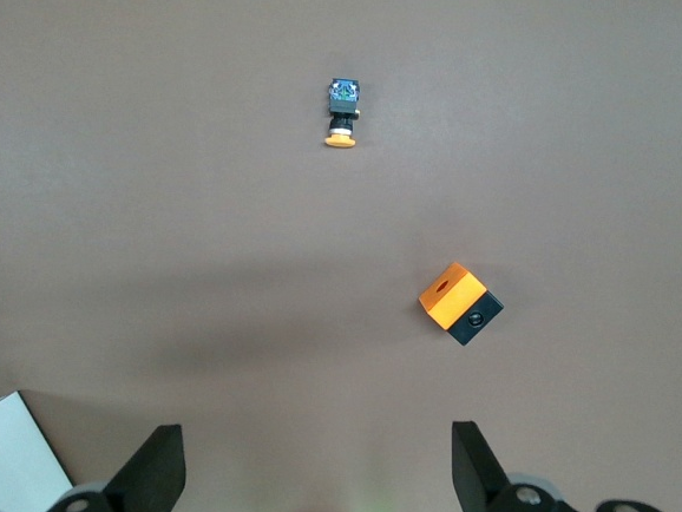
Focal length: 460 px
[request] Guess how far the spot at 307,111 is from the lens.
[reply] 23.2 inches
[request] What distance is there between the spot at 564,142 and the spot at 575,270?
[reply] 6.9 inches
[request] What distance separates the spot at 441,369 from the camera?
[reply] 25.5 inches
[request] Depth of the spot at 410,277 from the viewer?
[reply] 24.6 inches
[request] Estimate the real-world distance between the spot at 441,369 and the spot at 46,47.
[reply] 26.4 inches
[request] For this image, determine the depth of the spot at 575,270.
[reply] 24.5 inches
